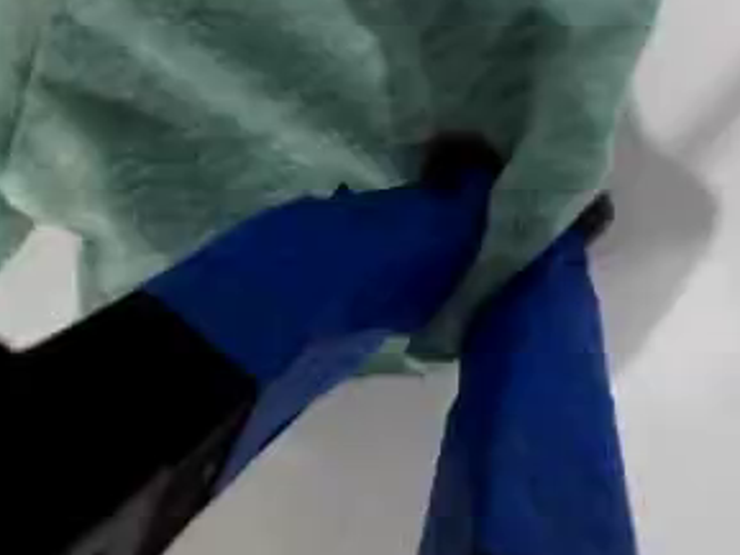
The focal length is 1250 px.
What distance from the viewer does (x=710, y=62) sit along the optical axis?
17.7 cm

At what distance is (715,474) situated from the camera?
21.4 centimetres

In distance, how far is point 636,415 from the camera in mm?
213

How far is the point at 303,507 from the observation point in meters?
0.245

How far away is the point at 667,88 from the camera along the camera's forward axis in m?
0.181

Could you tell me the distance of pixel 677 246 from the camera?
19.3cm

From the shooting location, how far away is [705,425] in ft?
0.687
